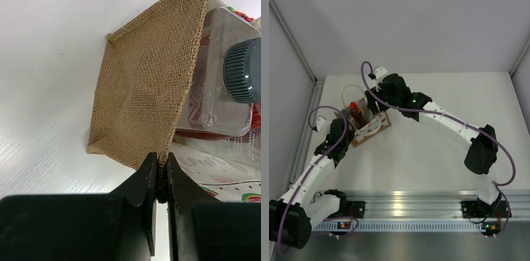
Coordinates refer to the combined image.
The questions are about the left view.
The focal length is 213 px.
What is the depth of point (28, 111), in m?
0.208
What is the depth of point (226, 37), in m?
0.122
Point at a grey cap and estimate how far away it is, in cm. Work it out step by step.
Location: (249, 70)
Opposite edges: (250, 39), (250, 103)
Size in pixels = 103 - 39 = 64 px
True size: about 3.4 cm
Depth = focal length * true size / size in pixels = 213 * 3.4 / 64 = 11.3 cm
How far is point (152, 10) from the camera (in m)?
0.160
